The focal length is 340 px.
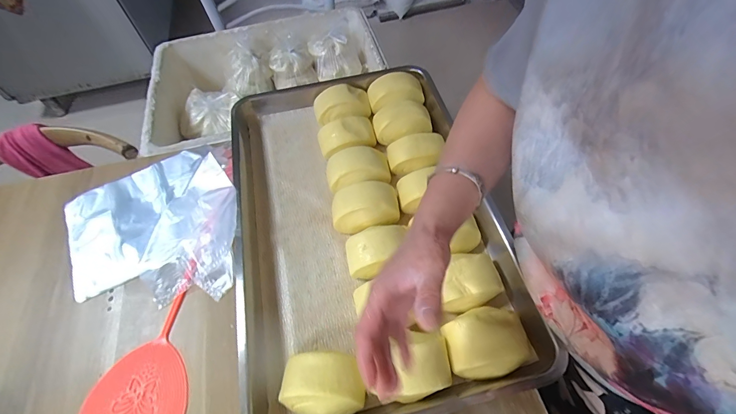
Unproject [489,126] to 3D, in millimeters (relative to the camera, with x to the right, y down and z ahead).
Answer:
(133, -89, 372)

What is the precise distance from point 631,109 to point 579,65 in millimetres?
53

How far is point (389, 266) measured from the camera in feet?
0.99

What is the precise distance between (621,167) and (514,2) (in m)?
2.57

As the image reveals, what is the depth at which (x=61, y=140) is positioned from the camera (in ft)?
2.79

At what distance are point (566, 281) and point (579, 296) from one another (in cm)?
1.2

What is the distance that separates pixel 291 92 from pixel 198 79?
1.623 feet

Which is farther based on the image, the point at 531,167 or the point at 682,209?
the point at 531,167

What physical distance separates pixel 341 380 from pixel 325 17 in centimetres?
95.6

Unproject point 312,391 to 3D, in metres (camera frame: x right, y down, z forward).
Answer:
(-0.064, 0.212, 0.389)

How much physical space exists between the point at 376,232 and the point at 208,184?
0.966 ft

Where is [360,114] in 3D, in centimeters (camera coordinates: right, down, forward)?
(-1.4, -18.2, 66.3)

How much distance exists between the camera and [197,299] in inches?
21.43

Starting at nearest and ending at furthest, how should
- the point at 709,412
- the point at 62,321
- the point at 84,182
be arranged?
the point at 709,412 < the point at 62,321 < the point at 84,182

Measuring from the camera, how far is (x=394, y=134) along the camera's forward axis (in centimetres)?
61.0

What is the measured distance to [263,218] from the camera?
1.878ft

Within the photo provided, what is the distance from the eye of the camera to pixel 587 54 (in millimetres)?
207

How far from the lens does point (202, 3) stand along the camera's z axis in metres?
0.94

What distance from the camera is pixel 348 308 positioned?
0.49 m

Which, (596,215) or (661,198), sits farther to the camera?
(596,215)

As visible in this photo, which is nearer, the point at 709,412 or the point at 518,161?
the point at 709,412

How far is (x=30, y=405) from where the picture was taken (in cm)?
50.5

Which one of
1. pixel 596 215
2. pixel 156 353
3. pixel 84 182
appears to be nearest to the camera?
pixel 596 215
